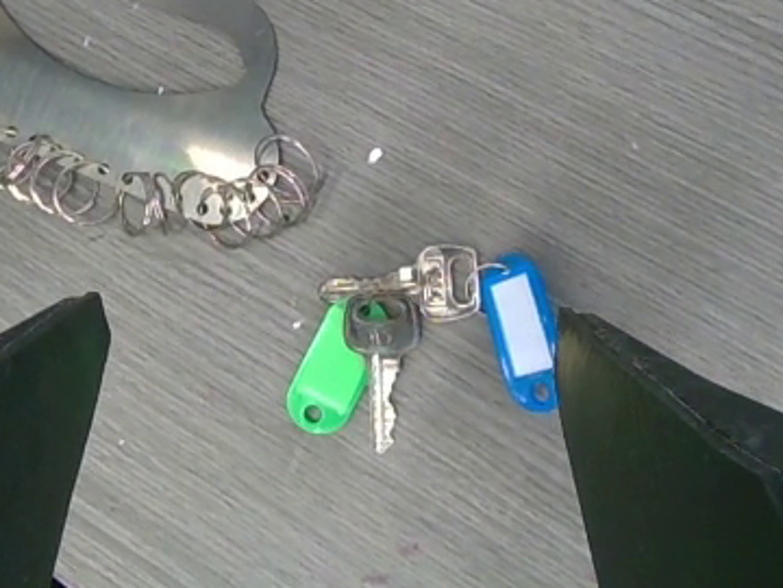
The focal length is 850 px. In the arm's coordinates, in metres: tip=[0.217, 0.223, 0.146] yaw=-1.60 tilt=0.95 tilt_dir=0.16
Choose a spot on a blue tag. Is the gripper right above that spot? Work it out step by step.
Blue tag: pixel (523, 319)
Going straight down, the gripper lands at: (432, 303)
Offset right in the image ≈ 0.028 m
Offset up in the image ≈ -0.004 m
Image right, in the arm's axes = (cos(yaw), sin(yaw)) = (cos(-1.60), sin(-1.60)) = (-0.029, -1.000)
Image up, in the arm's axes = (-sin(yaw), cos(yaw)) = (1.000, -0.029)
Move = offset right × image right + offset up × image up = 0.028 × (-0.029, -1.000) + (-0.004) × (1.000, -0.029) = (-0.005, -0.028) m
Goal = tip + move = (0.217, 0.223) + (-0.005, -0.028) = (0.212, 0.195) m
Length of the move = √((-0.005)² + (-0.028)²) = 0.028 m
Lined up (within 0.02 m)? 0.028 ≥ 0.02, so no
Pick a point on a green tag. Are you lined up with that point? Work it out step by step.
Green tag: pixel (325, 390)
Going straight down, the gripper lands at: (432, 303)
Offset right in the image ≈ -0.035 m
Offset up in the image ≈ -0.029 m
Image right, in the arm's axes = (cos(yaw), sin(yaw)) = (cos(-1.60), sin(-1.60)) = (-0.029, -1.000)
Image up, in the arm's axes = (-sin(yaw), cos(yaw)) = (1.000, -0.029)
Move = offset right × image right + offset up × image up = -0.035 × (-0.029, -1.000) + (-0.029) × (1.000, -0.029) = (-0.028, 0.036) m
Goal = tip + move = (0.217, 0.223) + (-0.028, 0.036) = (0.189, 0.259) m
Length of the move = √((-0.028)² + 0.036²) = 0.046 m
Lined up (within 0.02 m)? 0.046 ≥ 0.02, so no
